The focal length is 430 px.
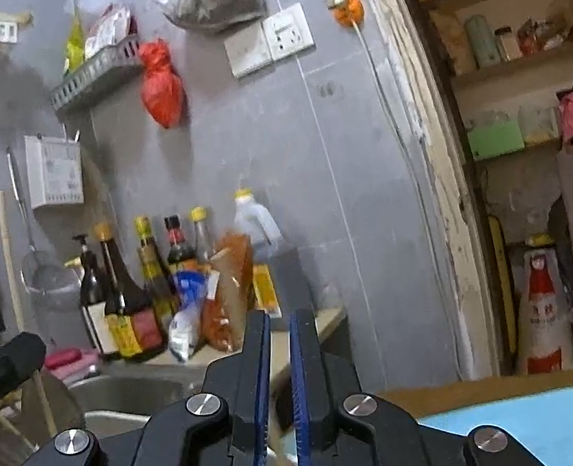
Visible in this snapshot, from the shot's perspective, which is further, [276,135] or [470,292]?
[276,135]

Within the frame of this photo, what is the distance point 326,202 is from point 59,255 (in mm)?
581

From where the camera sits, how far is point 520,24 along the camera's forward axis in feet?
5.153

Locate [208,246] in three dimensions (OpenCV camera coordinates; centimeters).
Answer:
(-15.4, 2.7, 83.2)

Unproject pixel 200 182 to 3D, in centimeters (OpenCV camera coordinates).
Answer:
(-17.6, -10.3, 84.9)

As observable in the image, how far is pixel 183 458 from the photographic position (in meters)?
0.066

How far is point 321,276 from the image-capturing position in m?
0.765

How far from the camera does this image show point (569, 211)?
1.168 metres

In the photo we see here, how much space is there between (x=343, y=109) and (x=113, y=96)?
1.887 ft

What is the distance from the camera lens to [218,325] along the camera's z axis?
27.37 inches

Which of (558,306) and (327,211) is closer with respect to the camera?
(327,211)

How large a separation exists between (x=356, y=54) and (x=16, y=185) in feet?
2.403

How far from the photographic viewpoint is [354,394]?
85 millimetres

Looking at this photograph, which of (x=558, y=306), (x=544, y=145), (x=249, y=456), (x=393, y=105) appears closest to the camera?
(x=249, y=456)

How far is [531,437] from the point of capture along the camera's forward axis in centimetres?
23.1

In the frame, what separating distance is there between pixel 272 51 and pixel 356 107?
187 mm

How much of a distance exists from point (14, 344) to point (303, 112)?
0.634 metres

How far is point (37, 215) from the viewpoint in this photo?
80.3 centimetres

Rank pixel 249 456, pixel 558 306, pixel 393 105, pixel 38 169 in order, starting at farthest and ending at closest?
pixel 558 306 → pixel 38 169 → pixel 393 105 → pixel 249 456

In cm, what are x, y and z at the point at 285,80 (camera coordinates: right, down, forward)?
(0.0, -27.0, 72.1)

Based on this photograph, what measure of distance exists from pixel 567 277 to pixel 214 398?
1.686 m

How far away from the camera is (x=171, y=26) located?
0.807m
